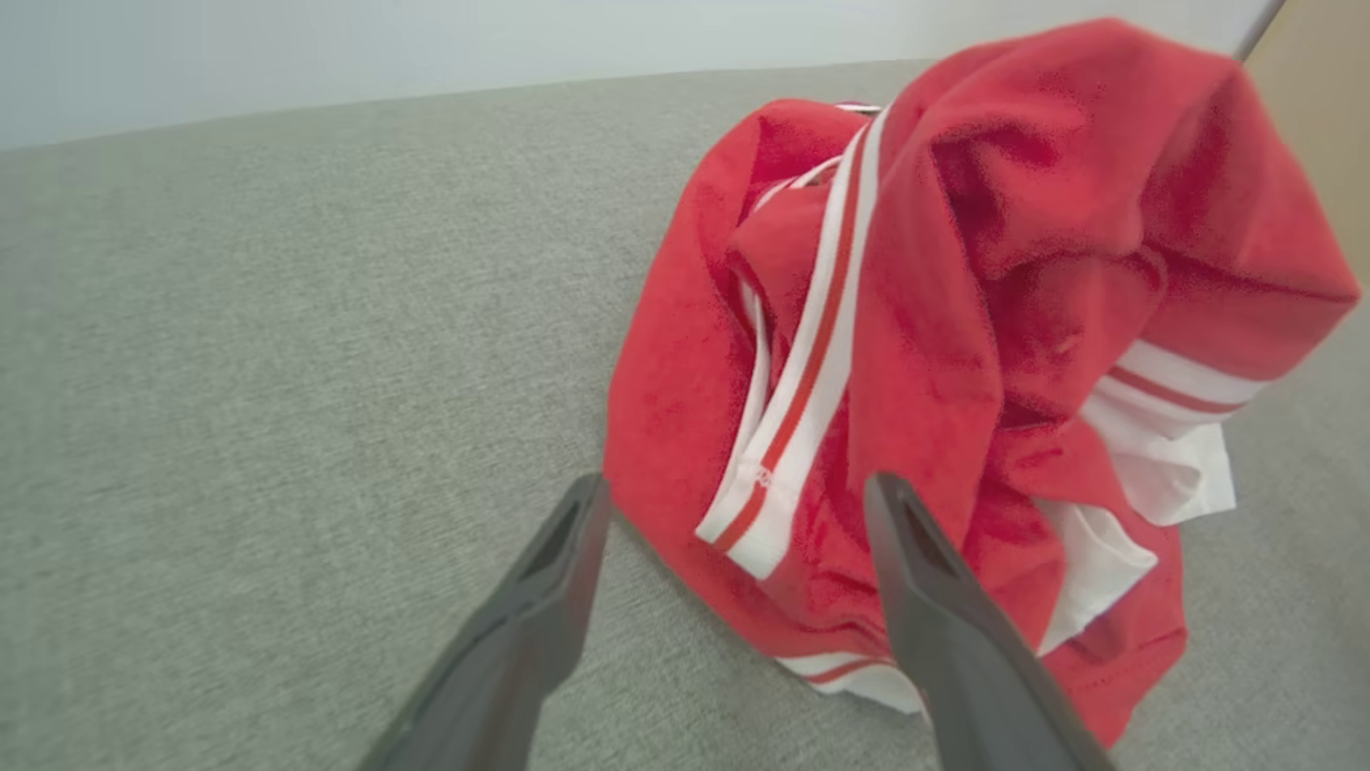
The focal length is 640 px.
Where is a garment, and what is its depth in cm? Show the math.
Position in the image: (993, 275)
Endpoints: (805, 677), (1128, 26)
Size in pixels = √((1128 - 805)² + (677 - 26)²) = 727 px
Actual size ≈ 14.1 cm
Depth = focal length × actual size / size in pixels = 640 × 14.1 / 727 = 12.4 cm
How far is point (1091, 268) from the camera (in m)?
0.12
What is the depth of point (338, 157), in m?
0.25
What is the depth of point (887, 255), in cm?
12.7
